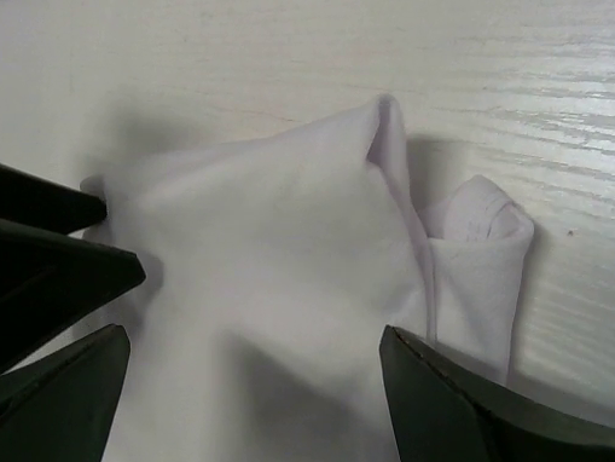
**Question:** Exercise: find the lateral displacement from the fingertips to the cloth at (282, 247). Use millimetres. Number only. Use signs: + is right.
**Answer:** 9

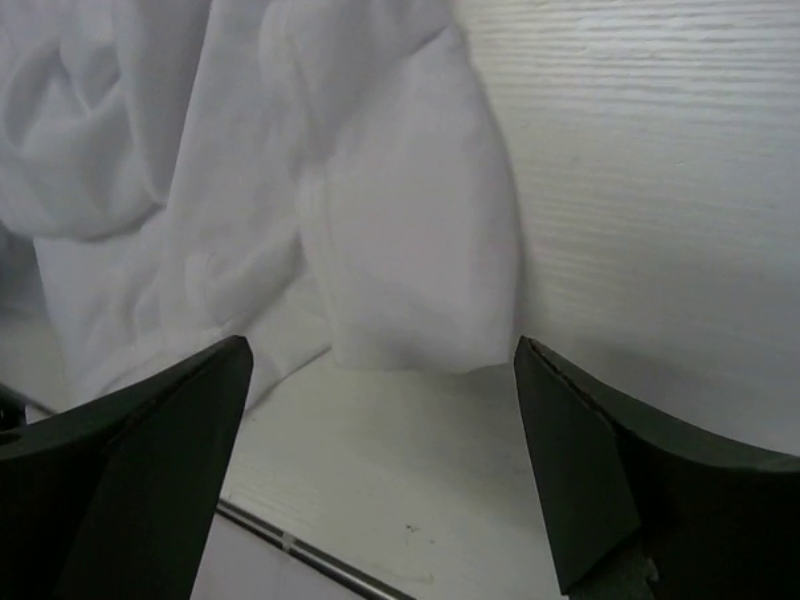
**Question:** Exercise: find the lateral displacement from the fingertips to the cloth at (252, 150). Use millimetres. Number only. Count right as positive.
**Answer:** -67

